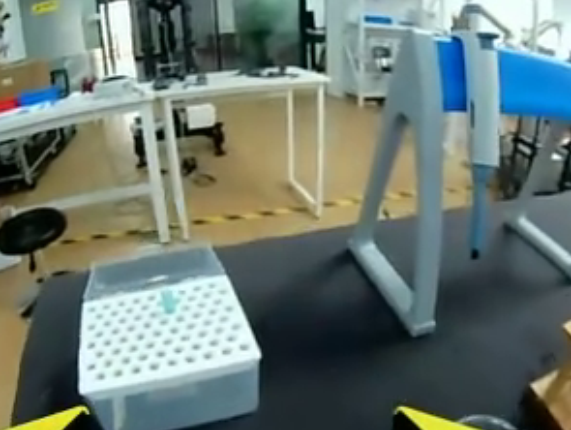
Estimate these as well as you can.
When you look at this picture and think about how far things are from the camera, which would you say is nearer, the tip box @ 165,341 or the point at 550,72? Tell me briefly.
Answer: Going with the tip box @ 165,341.
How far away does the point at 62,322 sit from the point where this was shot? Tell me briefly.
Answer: The depth is 380 millimetres.
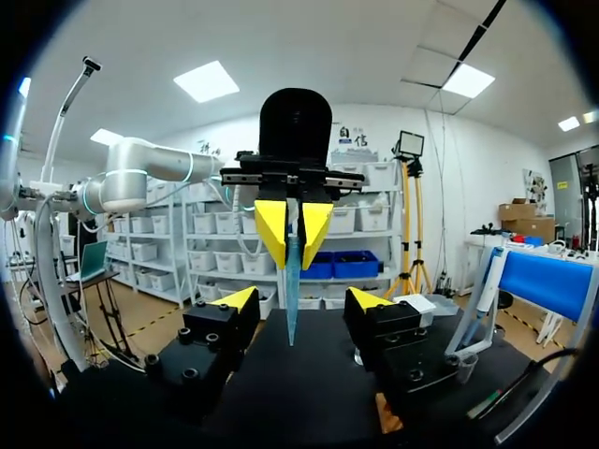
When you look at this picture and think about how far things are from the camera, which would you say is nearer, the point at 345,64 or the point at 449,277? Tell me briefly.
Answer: Going with the point at 345,64.
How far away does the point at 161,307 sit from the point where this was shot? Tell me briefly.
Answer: The depth is 1901 millimetres.
